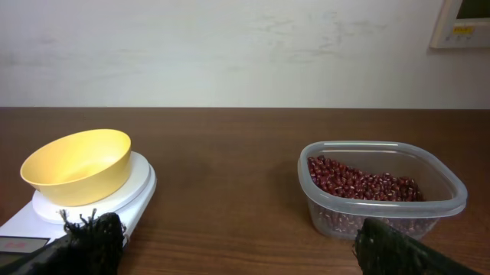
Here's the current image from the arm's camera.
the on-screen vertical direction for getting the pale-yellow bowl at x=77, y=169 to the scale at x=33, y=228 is down
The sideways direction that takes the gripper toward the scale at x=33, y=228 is left.
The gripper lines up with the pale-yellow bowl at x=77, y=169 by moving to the left.
